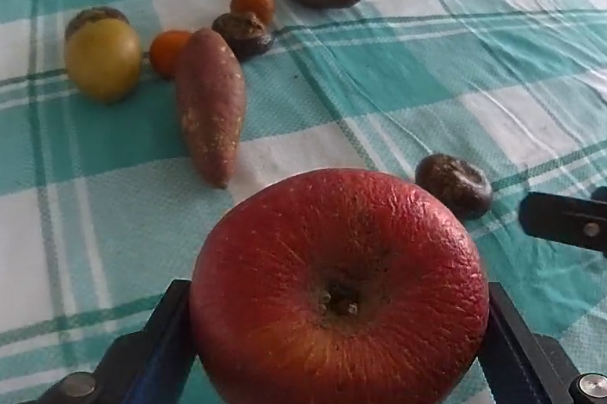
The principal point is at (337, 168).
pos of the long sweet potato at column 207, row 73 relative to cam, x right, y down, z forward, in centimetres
(-6.8, -4.8, 25.0)

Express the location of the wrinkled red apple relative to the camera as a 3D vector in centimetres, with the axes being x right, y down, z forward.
(0.1, 2.7, 8.9)

